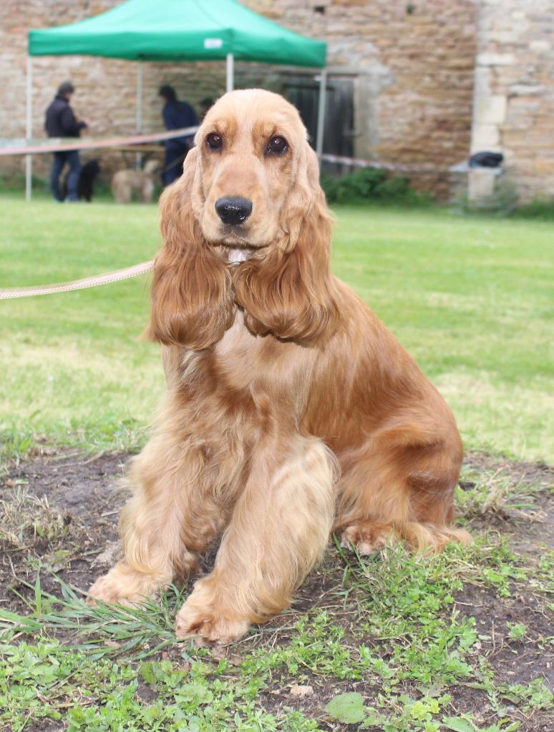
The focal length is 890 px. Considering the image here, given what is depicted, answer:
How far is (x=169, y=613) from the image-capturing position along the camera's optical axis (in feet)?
10.3

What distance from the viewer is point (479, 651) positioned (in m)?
2.97

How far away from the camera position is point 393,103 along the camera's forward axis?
21.3 m

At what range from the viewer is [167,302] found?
3.04 metres

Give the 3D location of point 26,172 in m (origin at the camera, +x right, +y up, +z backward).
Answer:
(-6.03, 4.66, -21.39)

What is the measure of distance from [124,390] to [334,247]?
22.8 feet

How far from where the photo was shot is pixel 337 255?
1186cm

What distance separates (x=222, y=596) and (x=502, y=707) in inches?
38.6

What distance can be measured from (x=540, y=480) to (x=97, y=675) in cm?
258

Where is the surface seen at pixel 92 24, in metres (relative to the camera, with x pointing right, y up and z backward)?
(-3.55, 6.58, -17.12)

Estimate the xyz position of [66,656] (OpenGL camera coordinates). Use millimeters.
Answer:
(-667, -924, -2824)

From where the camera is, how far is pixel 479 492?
416cm

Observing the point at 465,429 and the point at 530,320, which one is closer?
the point at 465,429

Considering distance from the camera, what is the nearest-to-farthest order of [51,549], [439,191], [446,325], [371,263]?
[51,549], [446,325], [371,263], [439,191]

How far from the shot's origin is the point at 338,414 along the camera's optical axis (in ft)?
11.1

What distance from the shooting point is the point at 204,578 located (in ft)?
10.4

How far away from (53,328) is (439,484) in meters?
4.88

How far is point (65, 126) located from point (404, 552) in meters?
17.6

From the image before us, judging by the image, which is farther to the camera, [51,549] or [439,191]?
[439,191]

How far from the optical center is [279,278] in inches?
117

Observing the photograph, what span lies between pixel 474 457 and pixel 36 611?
2.59 m

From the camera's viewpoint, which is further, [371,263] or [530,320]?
[371,263]

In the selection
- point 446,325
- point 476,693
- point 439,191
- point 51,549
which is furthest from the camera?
point 439,191
